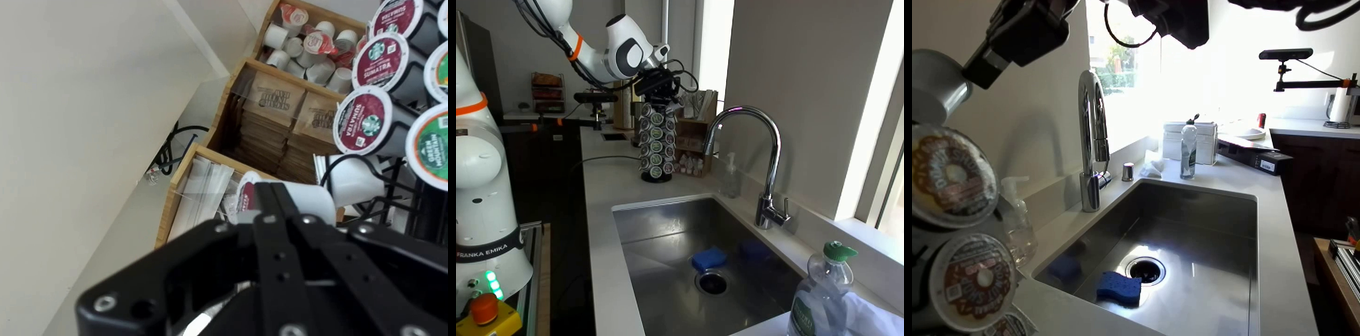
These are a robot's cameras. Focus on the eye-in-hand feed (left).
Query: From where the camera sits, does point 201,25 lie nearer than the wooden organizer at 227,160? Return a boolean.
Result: false
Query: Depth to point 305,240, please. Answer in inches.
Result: 4.6
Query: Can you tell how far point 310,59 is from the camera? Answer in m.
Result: 0.492
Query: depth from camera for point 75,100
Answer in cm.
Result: 36.3
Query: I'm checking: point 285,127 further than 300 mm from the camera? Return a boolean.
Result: true
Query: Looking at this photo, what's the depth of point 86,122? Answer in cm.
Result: 37.3
